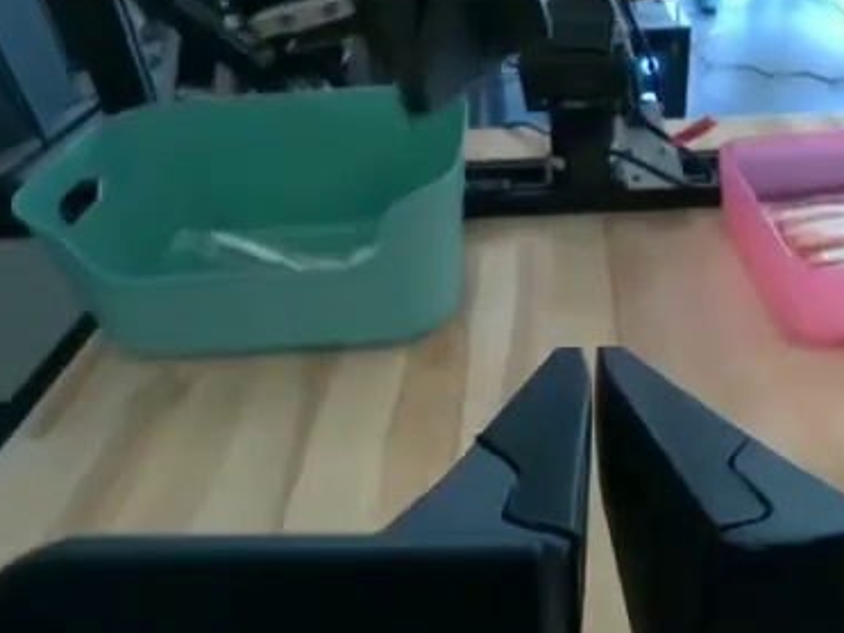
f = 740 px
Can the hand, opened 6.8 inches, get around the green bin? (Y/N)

N.

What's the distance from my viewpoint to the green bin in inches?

23.9 inches.

